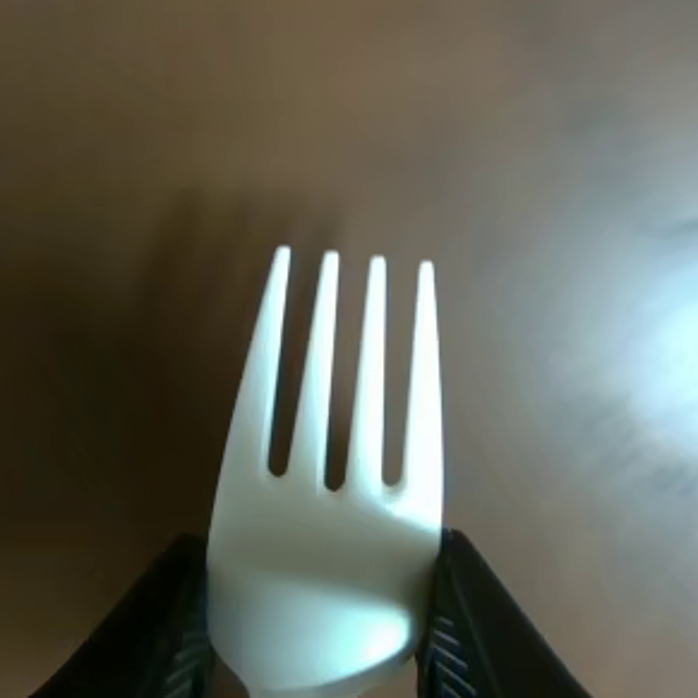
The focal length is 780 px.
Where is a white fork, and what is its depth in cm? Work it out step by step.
Location: (322, 555)
Endpoints: (218, 490), (440, 512)
Span in the image = √((440 - 218)² + (512 - 490)²) = 223 px
Actual span ≈ 2.6 cm
Depth = focal length × actual span / span in the image = 780 × 2.6 / 223 = 9.1 cm
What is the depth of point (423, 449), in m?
0.092
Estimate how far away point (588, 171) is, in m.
0.099
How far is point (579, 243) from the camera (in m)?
0.101
